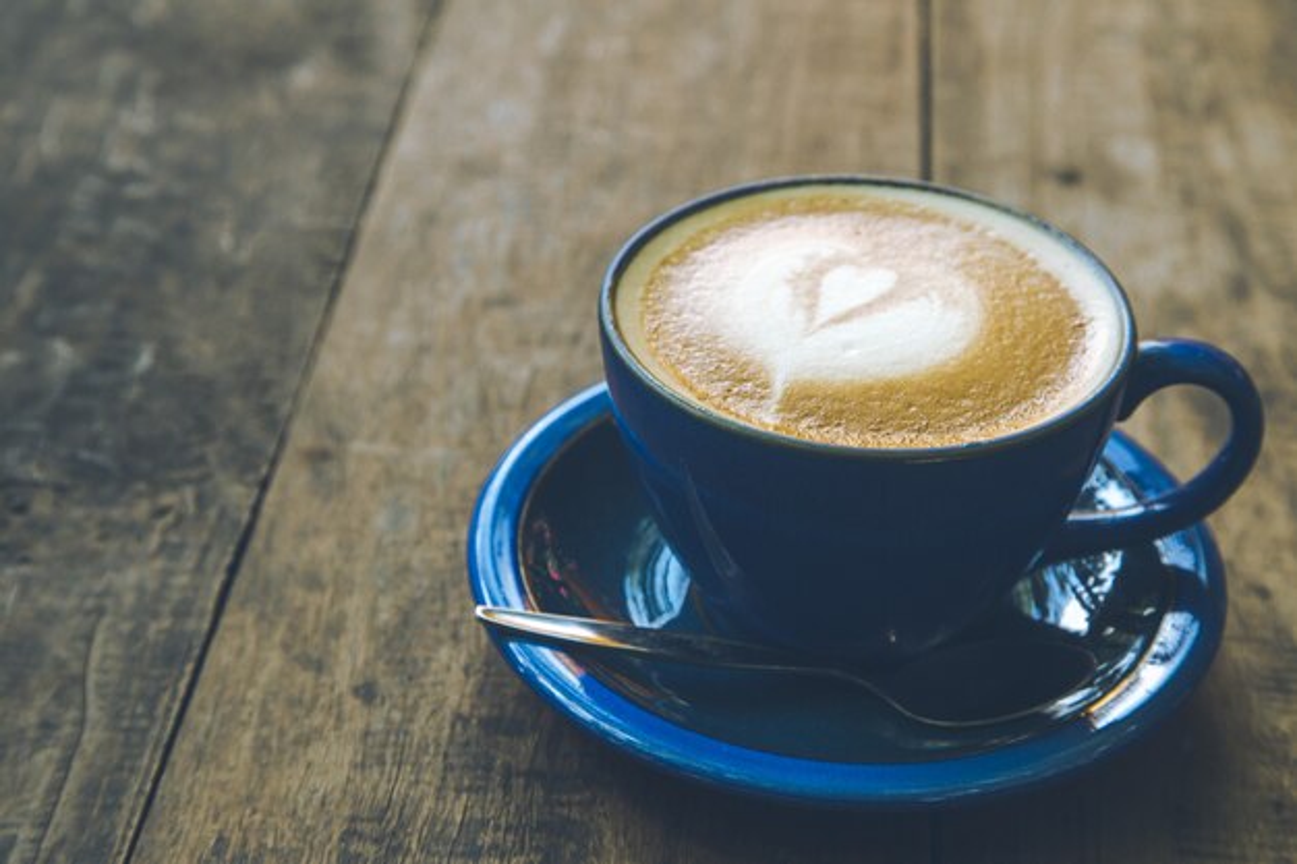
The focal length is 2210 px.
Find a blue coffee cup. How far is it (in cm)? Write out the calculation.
Position in the image: (898, 506)
Edges: (649, 500), (1252, 463)
Size in pixels = √((1252 − 649)² + (500 − 463)²) = 604 px
True size ≈ 11.0 cm
Distance from the camera = focal length × true size / size in pixels = 2210 × 11.0 / 604 = 40.2 cm
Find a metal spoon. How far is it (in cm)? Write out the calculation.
Position in the image: (906, 686)
Edges: (477, 618), (1080, 686)
Size in pixels = √((1080 − 477)² + (686 − 618)²) = 607 px
True size ≈ 11.3 cm
Distance from the camera = focal length × true size / size in pixels = 2210 × 11.3 / 607 = 41.1 cm
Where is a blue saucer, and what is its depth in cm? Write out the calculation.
Position in the image: (823, 728)
Edges: (475, 591), (1190, 684)
Size in pixels = √((1190 − 475)² + (684 − 591)²) = 721 px
True size ≈ 13.6 cm
Distance from the camera = focal length × true size / size in pixels = 2210 × 13.6 / 721 = 41.7 cm
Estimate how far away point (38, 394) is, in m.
0.530
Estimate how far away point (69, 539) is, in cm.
48.0
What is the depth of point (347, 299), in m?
0.569
